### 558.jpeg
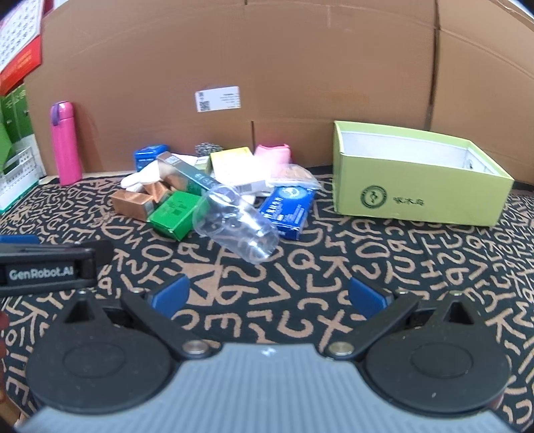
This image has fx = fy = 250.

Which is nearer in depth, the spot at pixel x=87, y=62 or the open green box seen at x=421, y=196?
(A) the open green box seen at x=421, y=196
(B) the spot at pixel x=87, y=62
A

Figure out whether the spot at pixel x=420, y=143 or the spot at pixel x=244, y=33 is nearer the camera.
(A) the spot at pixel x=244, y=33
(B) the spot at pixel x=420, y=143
A

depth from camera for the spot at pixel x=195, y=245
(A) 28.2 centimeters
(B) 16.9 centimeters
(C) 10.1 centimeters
A

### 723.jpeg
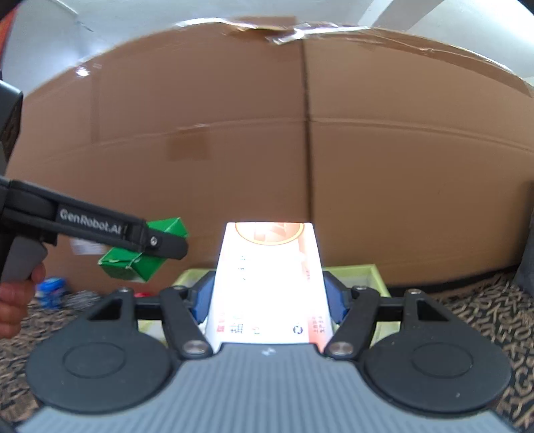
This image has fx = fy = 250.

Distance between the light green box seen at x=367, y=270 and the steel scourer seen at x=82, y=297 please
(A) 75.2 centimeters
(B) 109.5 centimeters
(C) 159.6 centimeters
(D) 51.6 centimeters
D

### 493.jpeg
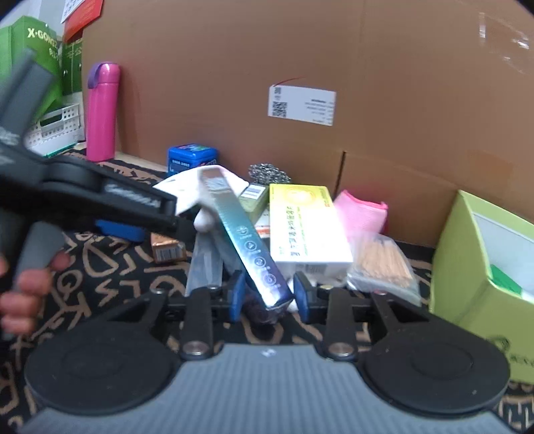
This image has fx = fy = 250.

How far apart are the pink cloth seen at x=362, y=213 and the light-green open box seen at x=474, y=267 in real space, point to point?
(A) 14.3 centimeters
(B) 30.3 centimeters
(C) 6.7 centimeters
A

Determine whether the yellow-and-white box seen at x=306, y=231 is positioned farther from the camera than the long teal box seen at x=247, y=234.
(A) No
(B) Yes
B

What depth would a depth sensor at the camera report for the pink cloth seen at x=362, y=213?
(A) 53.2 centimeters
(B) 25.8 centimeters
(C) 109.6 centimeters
B

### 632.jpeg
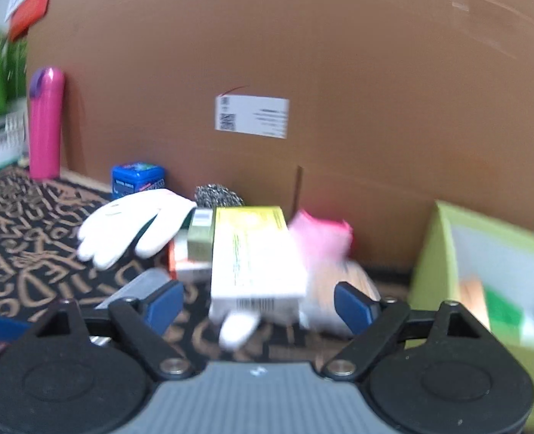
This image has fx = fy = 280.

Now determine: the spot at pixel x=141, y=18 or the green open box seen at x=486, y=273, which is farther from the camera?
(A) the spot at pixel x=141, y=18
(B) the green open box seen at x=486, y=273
A

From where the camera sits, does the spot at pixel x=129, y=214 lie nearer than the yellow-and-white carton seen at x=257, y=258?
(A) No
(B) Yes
A

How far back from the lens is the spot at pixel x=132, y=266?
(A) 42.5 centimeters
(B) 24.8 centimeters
B

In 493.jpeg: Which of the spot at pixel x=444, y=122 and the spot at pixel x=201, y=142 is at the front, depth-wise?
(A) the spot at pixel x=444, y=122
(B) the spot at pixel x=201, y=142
A

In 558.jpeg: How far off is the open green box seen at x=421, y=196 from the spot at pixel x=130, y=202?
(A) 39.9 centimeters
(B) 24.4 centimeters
A

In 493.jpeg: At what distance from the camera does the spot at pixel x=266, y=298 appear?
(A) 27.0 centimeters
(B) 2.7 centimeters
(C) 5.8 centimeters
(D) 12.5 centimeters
D

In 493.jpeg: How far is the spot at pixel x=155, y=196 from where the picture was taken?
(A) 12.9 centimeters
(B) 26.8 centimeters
A

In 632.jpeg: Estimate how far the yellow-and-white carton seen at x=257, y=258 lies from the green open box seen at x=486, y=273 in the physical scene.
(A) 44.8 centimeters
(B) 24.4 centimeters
B

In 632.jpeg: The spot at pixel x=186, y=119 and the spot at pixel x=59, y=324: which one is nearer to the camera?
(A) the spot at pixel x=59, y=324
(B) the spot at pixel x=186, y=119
A

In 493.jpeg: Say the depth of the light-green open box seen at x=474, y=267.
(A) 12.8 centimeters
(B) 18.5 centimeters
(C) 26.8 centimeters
A

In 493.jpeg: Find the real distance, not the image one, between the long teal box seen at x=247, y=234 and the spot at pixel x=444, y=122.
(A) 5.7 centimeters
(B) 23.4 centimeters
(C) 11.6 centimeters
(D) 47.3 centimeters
B

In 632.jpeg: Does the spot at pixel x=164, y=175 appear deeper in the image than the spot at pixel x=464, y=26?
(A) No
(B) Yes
B

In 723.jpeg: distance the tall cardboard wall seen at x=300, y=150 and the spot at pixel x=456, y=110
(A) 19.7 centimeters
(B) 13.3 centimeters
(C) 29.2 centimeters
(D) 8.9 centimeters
C

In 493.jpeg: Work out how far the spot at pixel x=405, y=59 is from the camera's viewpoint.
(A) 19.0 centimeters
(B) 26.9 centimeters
A

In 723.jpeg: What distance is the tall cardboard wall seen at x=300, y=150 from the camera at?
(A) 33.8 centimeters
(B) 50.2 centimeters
A

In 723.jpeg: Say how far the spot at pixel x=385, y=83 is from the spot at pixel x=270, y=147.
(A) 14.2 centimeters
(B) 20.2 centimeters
B

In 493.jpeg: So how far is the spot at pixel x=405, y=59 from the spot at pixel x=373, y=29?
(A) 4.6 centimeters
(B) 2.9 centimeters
A

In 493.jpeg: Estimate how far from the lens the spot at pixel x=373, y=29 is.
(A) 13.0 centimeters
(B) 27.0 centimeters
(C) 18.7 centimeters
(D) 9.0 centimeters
C

